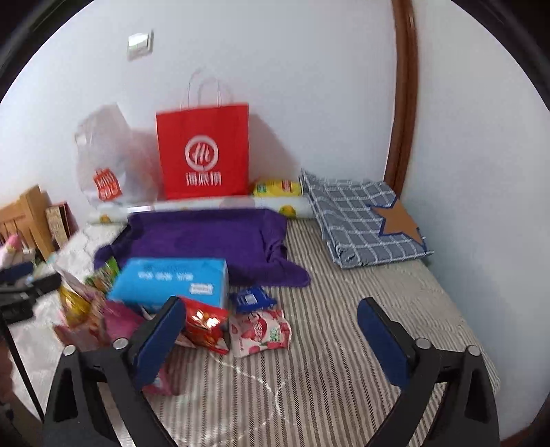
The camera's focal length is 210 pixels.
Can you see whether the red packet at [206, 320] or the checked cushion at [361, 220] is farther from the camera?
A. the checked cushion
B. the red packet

A.

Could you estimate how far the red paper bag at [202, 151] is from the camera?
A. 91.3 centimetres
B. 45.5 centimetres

B.

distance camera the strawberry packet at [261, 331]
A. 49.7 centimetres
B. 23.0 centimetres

B.

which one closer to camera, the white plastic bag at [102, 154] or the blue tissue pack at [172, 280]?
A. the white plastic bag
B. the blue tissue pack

B.

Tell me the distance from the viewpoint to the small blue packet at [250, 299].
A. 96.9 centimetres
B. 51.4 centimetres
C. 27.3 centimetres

C.

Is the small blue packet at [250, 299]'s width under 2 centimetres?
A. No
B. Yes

A.

